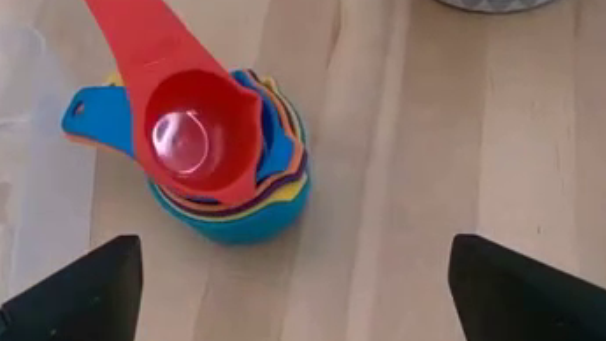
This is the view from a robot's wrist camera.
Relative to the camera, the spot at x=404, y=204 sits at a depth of 32.2cm.
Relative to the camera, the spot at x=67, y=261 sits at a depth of 33.8cm.
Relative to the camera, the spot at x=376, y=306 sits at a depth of 30.0cm.
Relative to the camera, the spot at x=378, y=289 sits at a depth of 30.4cm.
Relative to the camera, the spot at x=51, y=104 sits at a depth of 39.2cm.
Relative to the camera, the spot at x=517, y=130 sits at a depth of 33.1cm.
